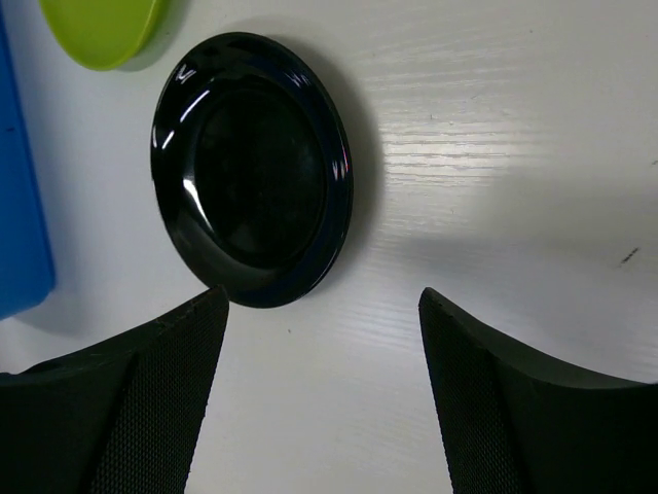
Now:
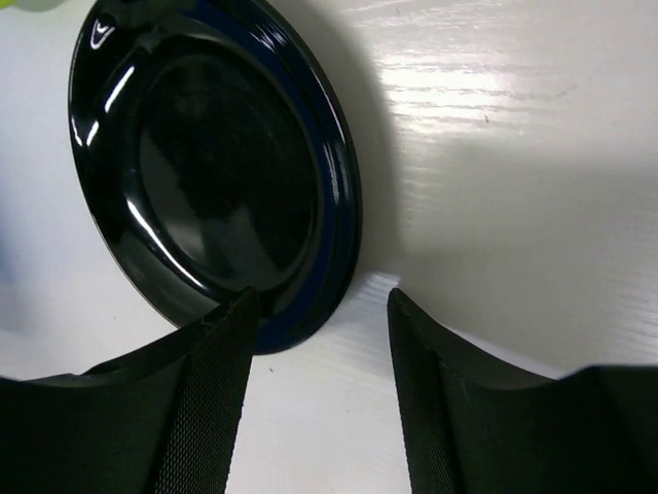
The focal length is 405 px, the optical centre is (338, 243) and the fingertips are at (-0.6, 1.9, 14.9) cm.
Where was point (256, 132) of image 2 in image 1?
[287, 146]
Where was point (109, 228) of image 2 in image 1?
[168, 209]
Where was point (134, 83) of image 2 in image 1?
[203, 105]
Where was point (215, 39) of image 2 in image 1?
[262, 78]
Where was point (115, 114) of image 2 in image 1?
[187, 123]
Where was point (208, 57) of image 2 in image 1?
[257, 90]
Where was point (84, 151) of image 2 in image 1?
[159, 152]
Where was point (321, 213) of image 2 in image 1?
[325, 210]
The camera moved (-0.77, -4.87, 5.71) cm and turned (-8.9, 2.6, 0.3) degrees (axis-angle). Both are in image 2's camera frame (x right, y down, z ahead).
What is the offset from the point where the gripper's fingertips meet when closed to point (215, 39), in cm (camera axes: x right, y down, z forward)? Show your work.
Same point in image 1: (262, 78)
Lens distortion: small
With the camera's turn undone = (262, 78) rotated by (8.9, -2.6, -0.3) degrees = (235, -3)
Shift in y = -3 - 39 = -42 px
Pixels from centre = -3 - 243 = -246 px
Depth = (focal length × move down - pixels from centre × move ahead) / shift = (405 × (-4.87) - (-246) × 5.71) / (-42) = (-1972.35 - (-1404.66)) / (-42) = -567.69 / (-42) = 13.5 cm
Right of the camera = (x - centre x) × depth / focal length = (215 - 338) × 13.5 / 405 = -4.1 cm
Down from the camera = (y - centre y) × depth / focal length = (39 - 243) × 13.5 / 405 = -6.8 cm
From the fingertips = (right, down, depth) - fingertips = (-4.1, -6.8, 13.5) - (-0.6, 1.9, 14.9) = (-3.5, -8.7, -1.4) cm
Is that point where the fingertips would close? no
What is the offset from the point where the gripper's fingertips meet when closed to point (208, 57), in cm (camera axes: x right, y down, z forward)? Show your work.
Same point in image 1: (257, 90)
Lens distortion: small
With the camera's turn undone = (257, 90) rotated by (8.9, -2.6, -0.3) degrees = (230, 11)
Shift in y = 11 - 57 = -46 px
Pixels from centre = 11 - 243 = -232 px
Depth = (focal length × move down - pixels from centre × move ahead) / shift = (405 × (-4.87) - (-232) × 5.71) / (-46) = (-1972.35 - (-1324.72)) / (-46) = -647.63 / (-46) = 14.1 cm
Right of the camera = (x - centre x) × depth / focal length = (208 - 338) × 14.1 / 405 = -4.5 cm
Down from the camera = (y - centre y) × depth / focal length = (57 - 243) × 14.1 / 405 = -6.5 cm
From the fingertips = (right, down, depth) - fingertips = (-4.5, -6.5, 14.1) - (-0.6, 1.9, 14.9) = (-3.9, -8.4, -0.8) cm
Is that point where the fingertips would close? no
